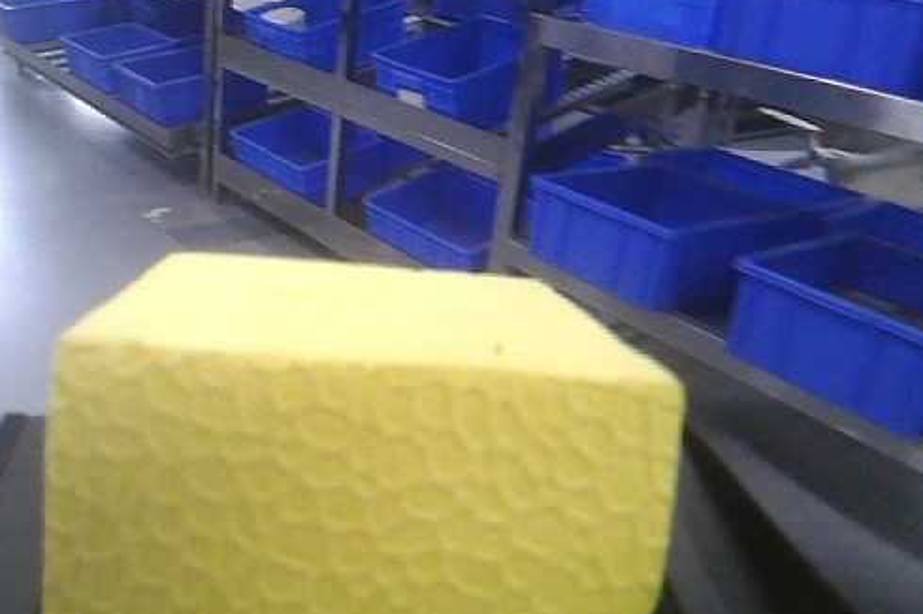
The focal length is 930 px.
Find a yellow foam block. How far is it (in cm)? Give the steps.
Position in the image: (356, 488)
Opposite edges: (46, 477), (675, 477)
Size in the image = 675 - 46 = 629 px
Physical size: about 5.3 cm
Depth = focal length * physical size / size in the image = 930 * 5.3 / 629 = 7.8 cm
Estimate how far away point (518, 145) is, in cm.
207.9
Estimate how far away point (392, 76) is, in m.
2.426
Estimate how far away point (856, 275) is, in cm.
178.7
